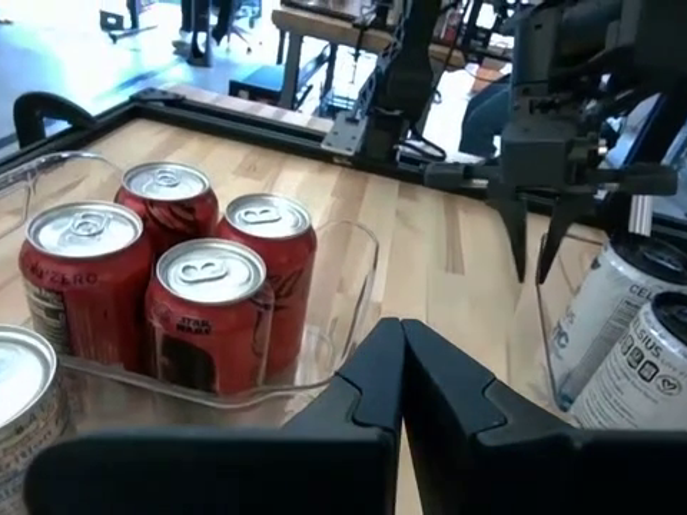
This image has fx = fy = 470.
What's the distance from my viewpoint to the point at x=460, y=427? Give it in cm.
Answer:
6.1
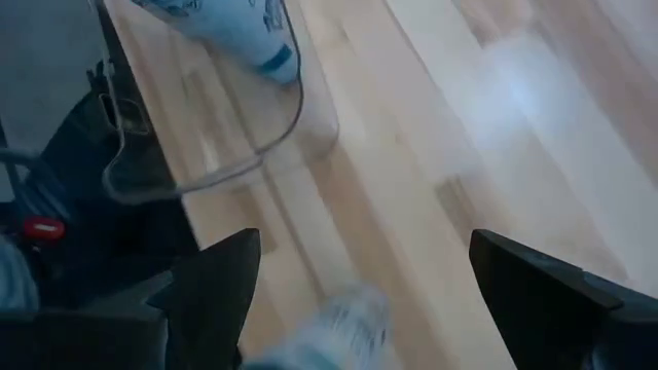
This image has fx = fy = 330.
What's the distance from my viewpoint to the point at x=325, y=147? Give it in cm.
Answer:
30.3
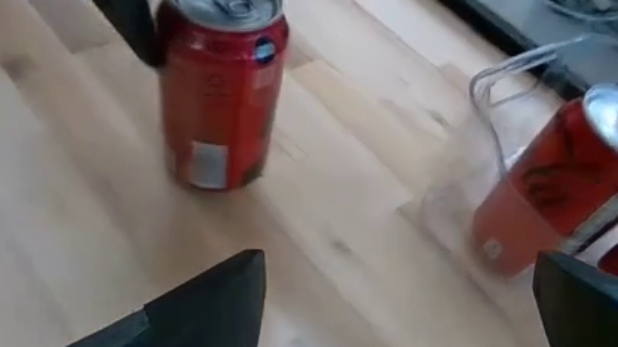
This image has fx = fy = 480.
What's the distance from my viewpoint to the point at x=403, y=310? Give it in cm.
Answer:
28.3
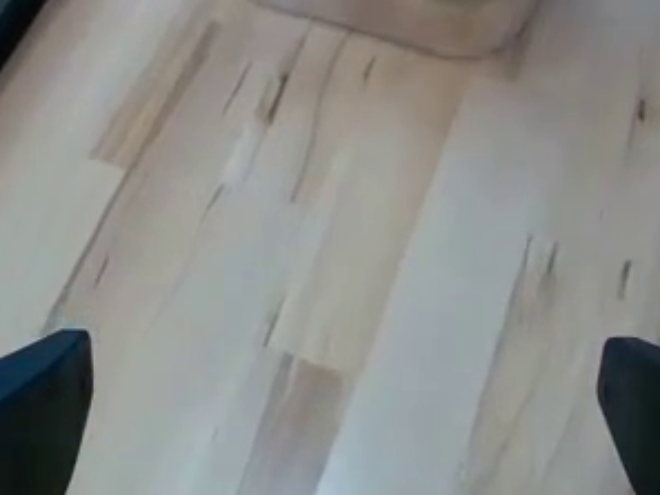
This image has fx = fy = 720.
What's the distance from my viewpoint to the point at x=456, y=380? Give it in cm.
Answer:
26.8
